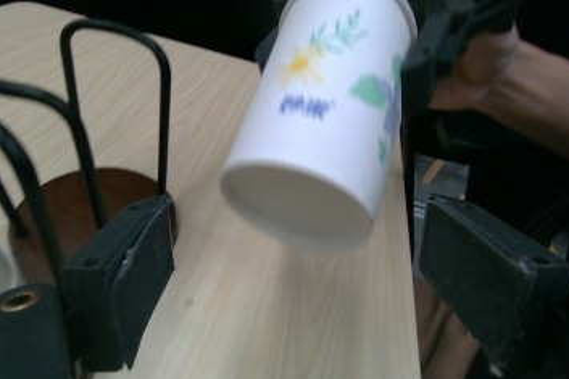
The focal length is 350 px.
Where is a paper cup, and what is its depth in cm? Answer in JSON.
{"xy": [307, 165], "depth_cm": 9.6}
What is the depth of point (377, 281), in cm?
26.0
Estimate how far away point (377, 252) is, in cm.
28.3
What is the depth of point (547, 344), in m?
0.06
